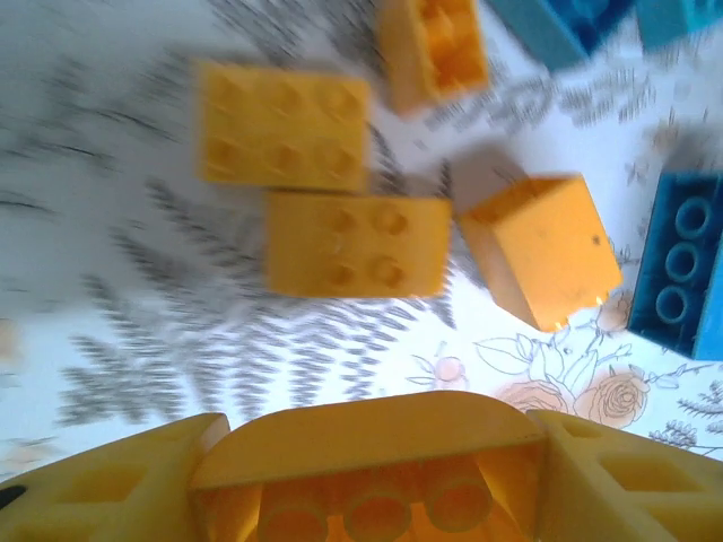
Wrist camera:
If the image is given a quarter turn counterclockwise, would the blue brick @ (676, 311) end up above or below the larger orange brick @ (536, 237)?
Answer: above
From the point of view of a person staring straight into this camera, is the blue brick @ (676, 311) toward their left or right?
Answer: left
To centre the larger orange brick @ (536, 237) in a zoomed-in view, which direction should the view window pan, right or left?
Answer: right
